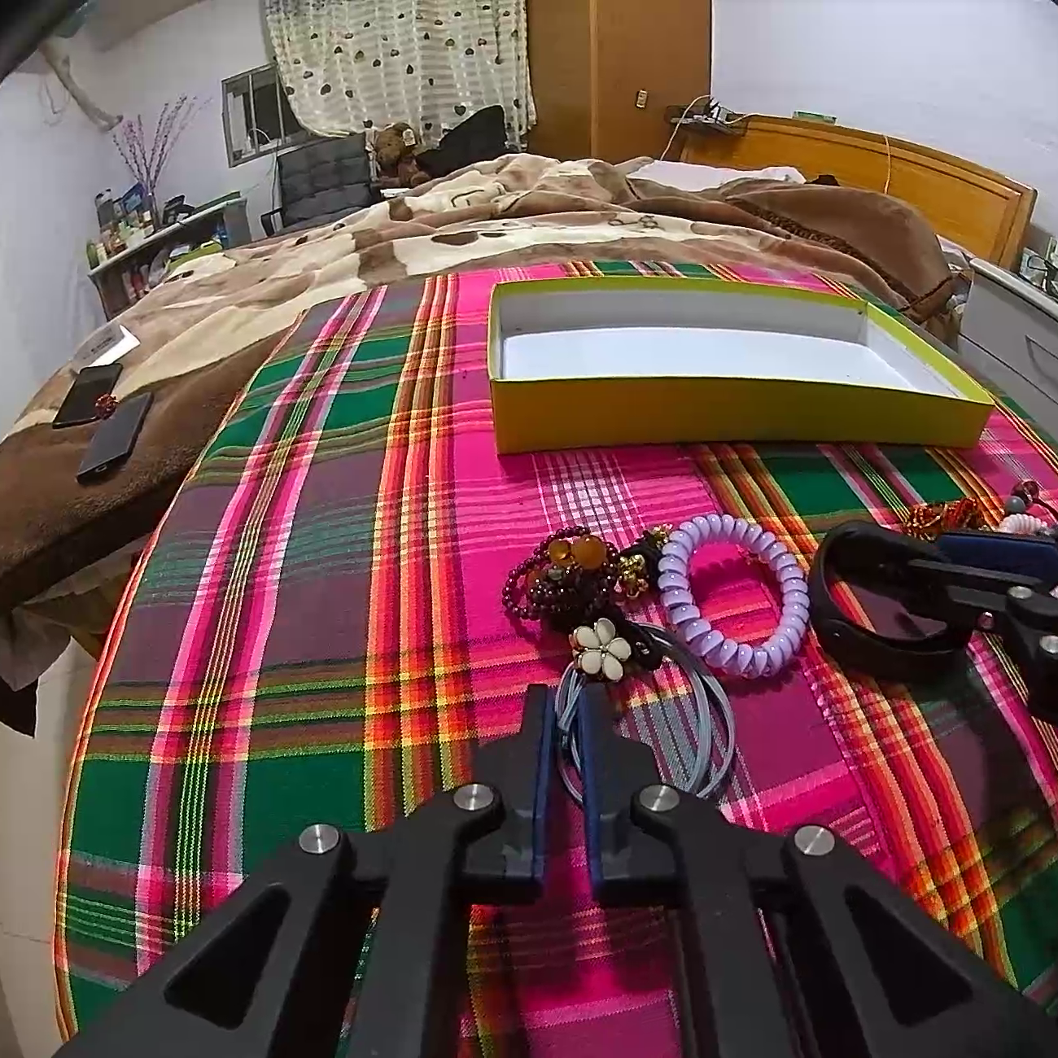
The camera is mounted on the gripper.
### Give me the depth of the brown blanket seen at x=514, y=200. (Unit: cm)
89.5cm

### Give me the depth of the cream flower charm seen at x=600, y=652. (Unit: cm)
13.1cm

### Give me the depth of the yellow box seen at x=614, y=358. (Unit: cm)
26.1cm

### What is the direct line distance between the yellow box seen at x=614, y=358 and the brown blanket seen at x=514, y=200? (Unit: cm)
96.2cm

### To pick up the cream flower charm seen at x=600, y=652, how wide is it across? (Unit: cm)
1.5cm

